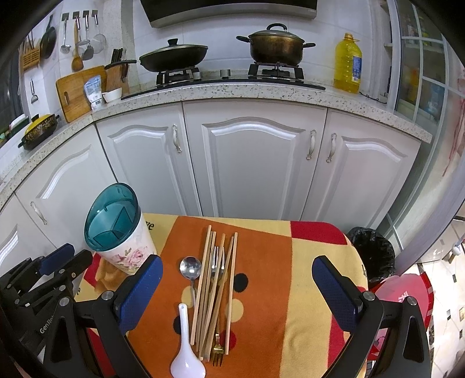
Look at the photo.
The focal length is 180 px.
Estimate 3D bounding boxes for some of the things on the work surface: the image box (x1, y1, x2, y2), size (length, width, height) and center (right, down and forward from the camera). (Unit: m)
metal spoon: [180, 256, 202, 306], [0.077, 0.038, 0.020], [-0.079, 0.155, 0.279] m

